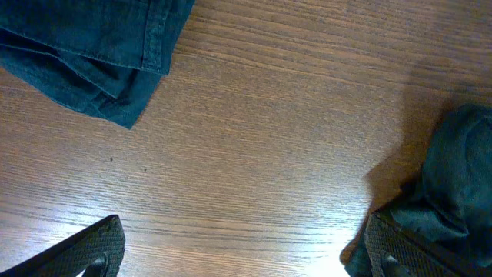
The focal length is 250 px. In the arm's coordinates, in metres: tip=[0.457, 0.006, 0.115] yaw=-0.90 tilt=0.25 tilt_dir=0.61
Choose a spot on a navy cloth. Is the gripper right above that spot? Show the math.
Navy cloth: at (88, 48)
Going straight down, the gripper lands at: (243, 149)
Error right in the picture ≈ -0.102 m
Error up in the picture ≈ 0.076 m
Picture right, in the arm's axes = (cos(yaw), sin(yaw)) = (cos(-0.90), sin(-0.90)) = (0.622, -0.783)
Picture up, in the arm's axes = (-sin(yaw), cos(yaw)) = (0.783, 0.622)
Move = error right · picture right + error up · picture up = -0.102 · (0.622, -0.783) + 0.076 · (0.783, 0.622) = (-0.004, 0.127) m
New position = tip + move = (0.457, 0.006) + (-0.004, 0.127) = (0.453, 0.133) m
Length of the move = √((-0.004)² + 0.127²) = 0.127 m
Lined up (within 0.02 m)? 0.127 ≥ 0.02, so no
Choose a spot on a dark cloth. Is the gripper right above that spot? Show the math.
Dark cloth: at (444, 212)
Going straight down, the gripper lands at: (243, 149)
Error right in the picture ≈ 0.172 m
Error up in the picture ≈ -0.051 m
Picture right, in the arm's axes = (cos(yaw), sin(yaw)) = (cos(-0.90), sin(-0.90)) = (0.622, -0.783)
Picture up, in the arm's axes = (-sin(yaw), cos(yaw)) = (0.783, 0.622)
Move = error right · picture right + error up · picture up = 0.172 · (0.622, -0.783) + (-0.051) · (0.783, 0.622) = (0.067, -0.166) m
New position = tip + move = (0.457, 0.006) + (0.067, -0.166) = (0.524, -0.160) m
Length of the move = √(0.067² + (-0.166)²) = 0.179 m
Lined up (within 0.02 m)? 0.179 ≥ 0.02, so no
